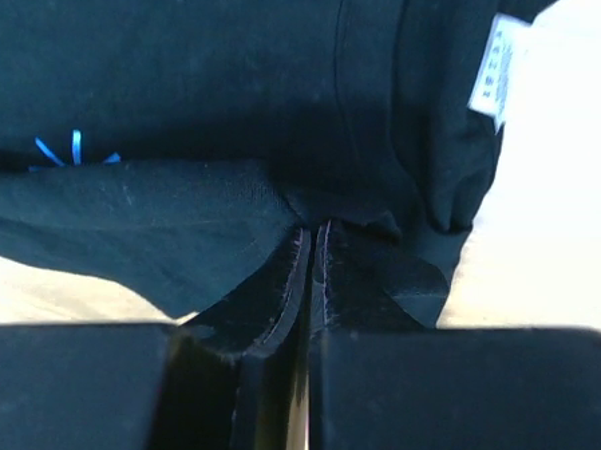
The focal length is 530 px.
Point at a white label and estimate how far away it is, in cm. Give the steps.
Pixel: (489, 95)
Edges: (486, 114), (509, 17)
Size in the image = sqrt((509 - 486)^2 + (114 - 17)^2) = 100 px
Physical size ≈ 3.6 cm
Distance from the camera = focal length * physical size / size in the image = 530 * 3.6 / 100 = 19.1 cm
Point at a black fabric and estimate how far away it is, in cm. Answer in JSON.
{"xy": [250, 16], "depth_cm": 19.9}
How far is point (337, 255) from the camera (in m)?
0.11
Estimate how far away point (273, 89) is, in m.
0.21
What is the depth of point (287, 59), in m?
0.20
